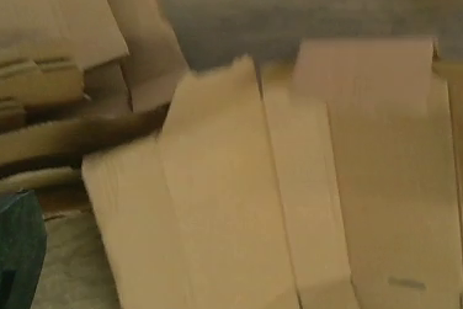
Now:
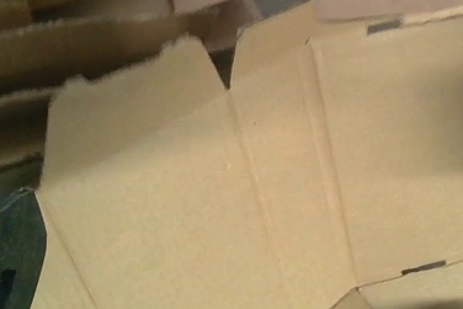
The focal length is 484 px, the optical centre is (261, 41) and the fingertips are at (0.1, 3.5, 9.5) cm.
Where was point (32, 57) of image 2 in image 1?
[30, 148]
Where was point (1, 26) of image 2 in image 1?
[8, 127]
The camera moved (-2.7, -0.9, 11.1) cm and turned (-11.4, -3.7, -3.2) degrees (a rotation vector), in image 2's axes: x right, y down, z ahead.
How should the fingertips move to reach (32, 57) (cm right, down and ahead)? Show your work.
Same point in image 1: (30, 148)
Lens distortion: small
With the camera's turn undone = (30, 148) rotated by (11.4, 3.7, 3.2) degrees = (69, 37)
Disparity in x = 69 - 32 = 37 px
Pixels from centre = 69 - 261 = -192 px
Depth = (focal length × move right - pixels from centre × move ahead) / disparity = (484 × (-2.7) - (-192) × 11.1) / 37 = (-1306.8 - (-2131.2)) / 37 = 824.4 / 37 = 22.3 cm
Right of the camera = (x - centre x) × depth / focal length = (32 - 261) × 22.3 / 484 = -10.6 cm
Down from the camera = (y - centre y) × depth / focal length = (57 - 41) × 22.3 / 484 = 0.7 cm
Offset = (right, down, depth) - fingertips = (-10.6, 0.7, 22.3) - (0.1, 3.5, 9.5) = (-10.7, -2.8, 12.8) cm
Between the fingers? no
